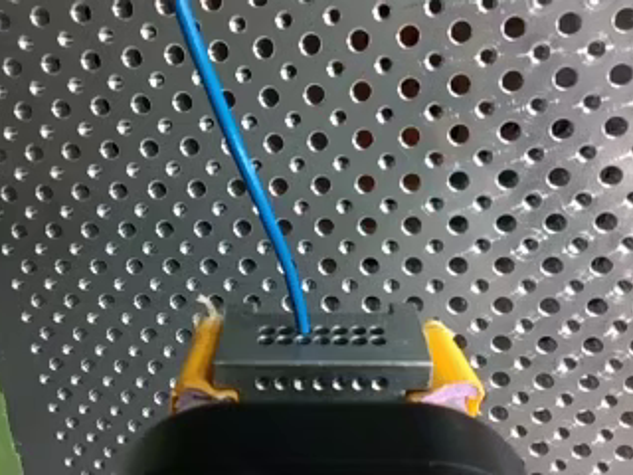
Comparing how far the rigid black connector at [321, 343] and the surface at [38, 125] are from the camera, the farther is the surface at [38, 125].
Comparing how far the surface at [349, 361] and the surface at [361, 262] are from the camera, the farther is the surface at [361, 262].
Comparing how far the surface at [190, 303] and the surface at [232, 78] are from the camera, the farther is the surface at [190, 303].
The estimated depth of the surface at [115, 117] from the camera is 27.7cm.
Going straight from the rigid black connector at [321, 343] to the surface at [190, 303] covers 20.5cm.
